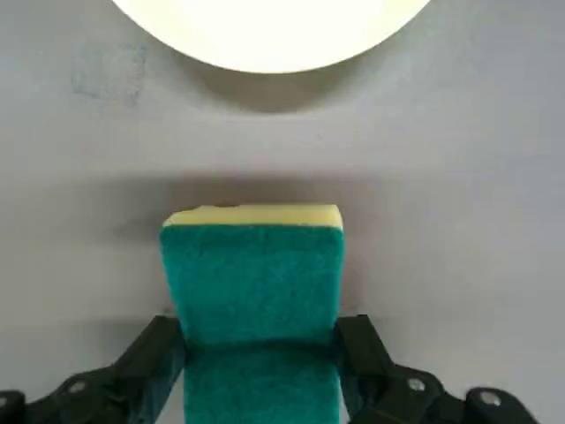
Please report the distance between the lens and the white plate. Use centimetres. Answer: 13.2cm
